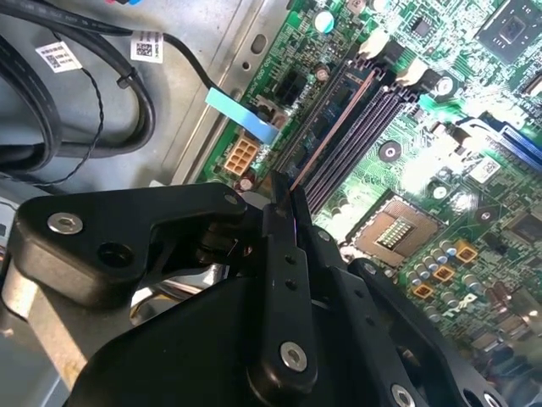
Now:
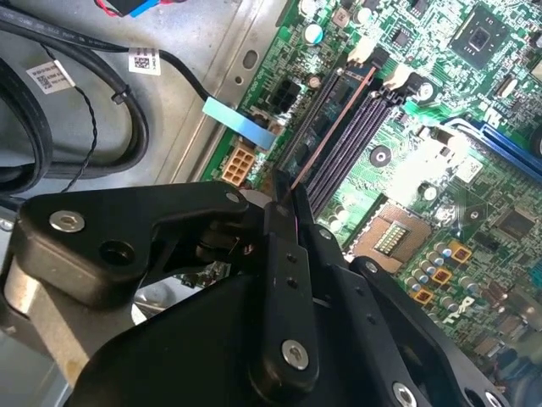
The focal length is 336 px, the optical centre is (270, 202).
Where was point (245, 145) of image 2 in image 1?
[247, 137]
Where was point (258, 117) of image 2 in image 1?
[262, 109]
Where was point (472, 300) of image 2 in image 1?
[474, 297]
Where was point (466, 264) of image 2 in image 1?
[471, 263]
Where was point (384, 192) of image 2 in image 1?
[392, 188]
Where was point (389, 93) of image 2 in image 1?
[402, 90]
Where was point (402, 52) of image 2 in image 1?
[422, 42]
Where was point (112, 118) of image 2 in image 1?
[120, 98]
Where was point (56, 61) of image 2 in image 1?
[62, 42]
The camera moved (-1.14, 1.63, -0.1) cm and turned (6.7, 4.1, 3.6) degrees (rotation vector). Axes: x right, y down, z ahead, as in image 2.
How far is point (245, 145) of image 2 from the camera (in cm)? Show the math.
Match in image 1: (247, 137)
Lens distortion: small
Without the rotation = (247, 137) rotated by (-6.7, -4.1, -3.6) degrees = (220, 179)
Parallax in y = 179 - 145 = 34 px
Pixels from centre = 179 - 202 = -23 px
Depth = (focal length * move down - pixels from centre * move ahead) / parallax = (336 * 1.63 - (-23) * (-0.1)) / 34 = (547.68 - 2.3) / 34 = 545.38 / 34 = 16.0 cm
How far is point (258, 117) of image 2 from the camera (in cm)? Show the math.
Match in image 1: (262, 109)
Lens distortion: small
Without the rotation = (262, 109) rotated by (-6.7, -4.1, -3.6) degrees = (234, 151)
Parallax in y = 151 - 117 = 34 px
Pixels from centre = 151 - 202 = -51 px
Depth = (focal length * move down - pixels from centre * move ahead) / parallax = (336 * 1.63 - (-51) * (-0.1)) / 34 = (547.68 - 5.1) / 34 = 542.58 / 34 = 16.0 cm
